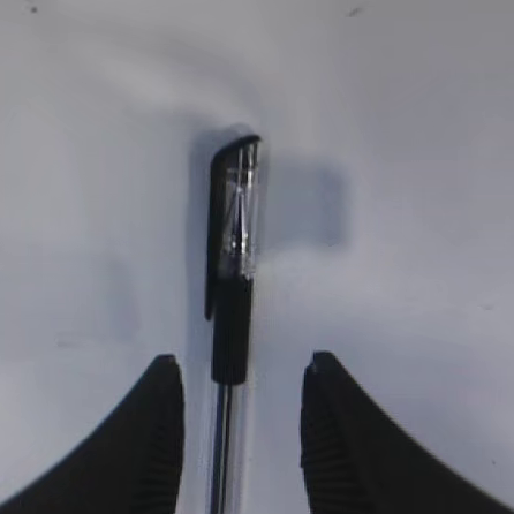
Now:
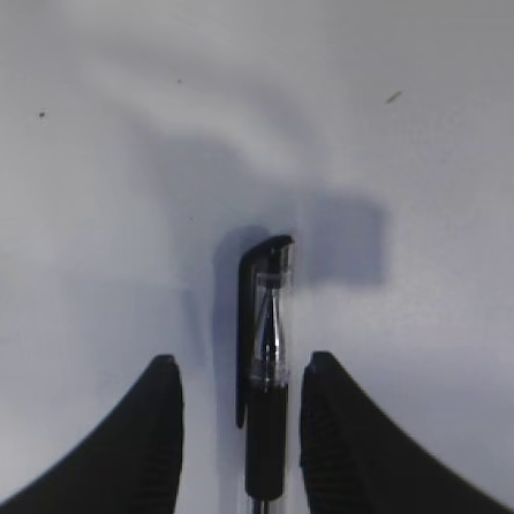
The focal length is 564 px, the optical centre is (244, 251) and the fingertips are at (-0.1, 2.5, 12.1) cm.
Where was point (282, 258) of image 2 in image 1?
[251, 156]
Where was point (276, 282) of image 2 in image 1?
[244, 177]
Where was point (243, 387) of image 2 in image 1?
[212, 281]
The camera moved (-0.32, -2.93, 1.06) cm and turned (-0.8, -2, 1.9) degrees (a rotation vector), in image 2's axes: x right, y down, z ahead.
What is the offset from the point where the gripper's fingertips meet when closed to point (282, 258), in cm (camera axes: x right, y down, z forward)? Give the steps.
Match in image 1: (251, 156)
Lens distortion: small
Corrected for the turn = (251, 156) rotated by (0.8, 2, -1.9) degrees = (267, 147)
Parallax in y = 147 - 258 = -111 px
Pixels from centre = 147 - 251 = -104 px
Depth = (focal length * move down - pixels from centre * move ahead) / parallax = (564 * (-2.93) - (-104) * 1.06) / (-111) = (-1652.52 - (-110.24)) / (-111) = -1542.28 / (-111) = 13.9 cm
Right of the camera = (x - centre x) * depth / focal length = (282 - 244) * 13.9 / 564 = 0.9 cm
Down from the camera = (y - centre y) * depth / focal length = (258 - 251) * 13.9 / 564 = 0.2 cm
From the fingertips = (right, down, depth) - fingertips = (0.9, 0.2, 13.9) - (-0.1, 2.5, 12.1) = (1.0, -2.3, 1.8) cm
Would the fingertips close on that exact spot? no
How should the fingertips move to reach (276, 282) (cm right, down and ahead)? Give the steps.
Match in image 1: (244, 177)
Lens distortion: small
Corrected for the turn = (244, 177) rotated by (0.8, 2, -1.9) degrees = (261, 169)
Parallax in y = 169 - 282 = -113 px
Pixels from centre = 169 - 251 = -82 px
Depth = (focal length * move down - pixels from centre * move ahead) / parallax = (564 * (-2.93) - (-82) * 1.06) / (-113) = (-1652.52 - (-86.92)) / (-113) = -1565.6 / (-113) = 13.9 cm
Right of the camera = (x - centre x) * depth / focal length = (276 - 244) * 13.9 / 564 = 0.8 cm
Down from the camera = (y - centre y) * depth / focal length = (282 - 251) * 13.9 / 564 = 0.8 cm
From the fingertips = (right, down, depth) - fingertips = (0.8, 0.8, 13.9) - (-0.1, 2.5, 12.1) = (0.9, -1.7, 1.8) cm
Would the fingertips close on that exact spot? no
